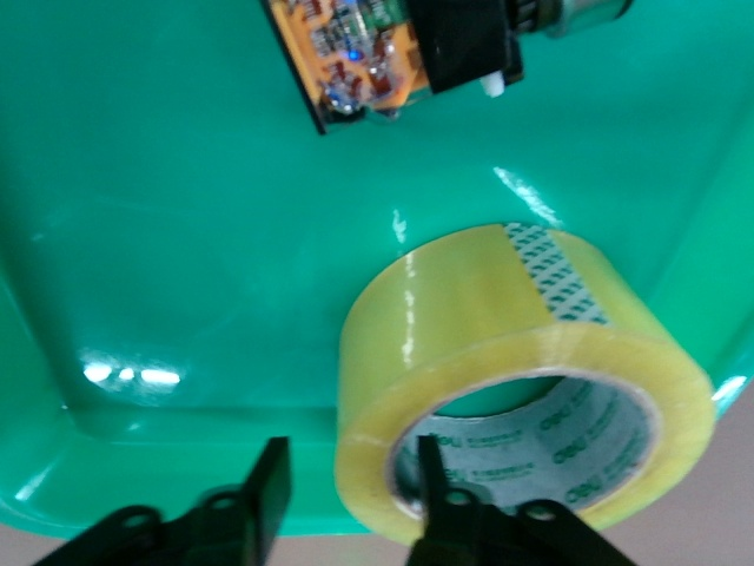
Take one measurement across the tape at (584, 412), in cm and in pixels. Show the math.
Real size ≈ 9.4 cm
Opposite edges: (340, 392), (695, 364)
Apparent size = √((695 - 340)² + (392 - 364)²) = 356 px
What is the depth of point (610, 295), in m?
0.118
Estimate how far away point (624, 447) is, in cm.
14.7
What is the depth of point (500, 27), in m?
0.080
